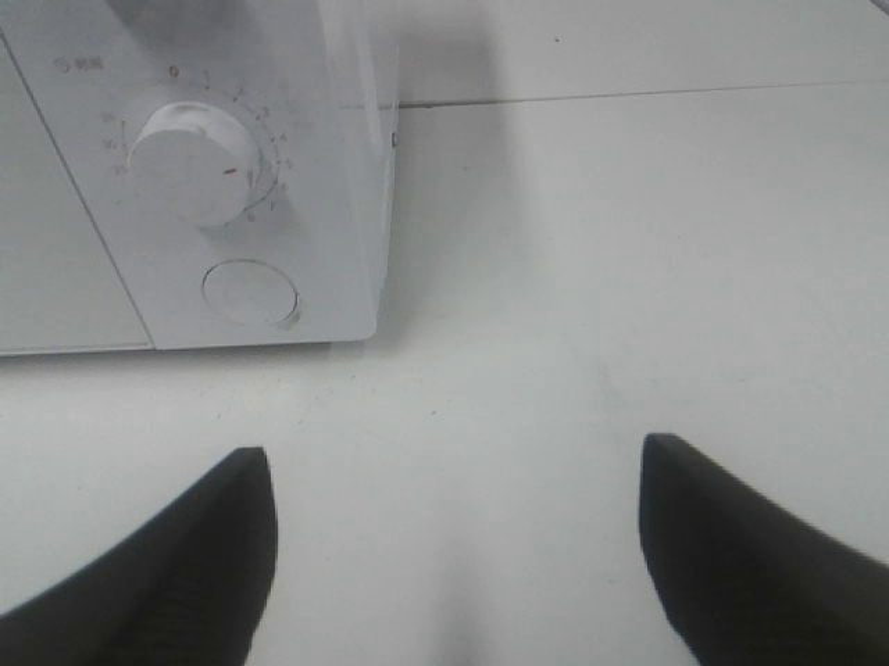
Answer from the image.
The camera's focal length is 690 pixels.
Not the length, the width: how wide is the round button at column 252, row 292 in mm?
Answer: 37 millimetres.
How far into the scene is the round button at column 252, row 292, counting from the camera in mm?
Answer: 268 millimetres.
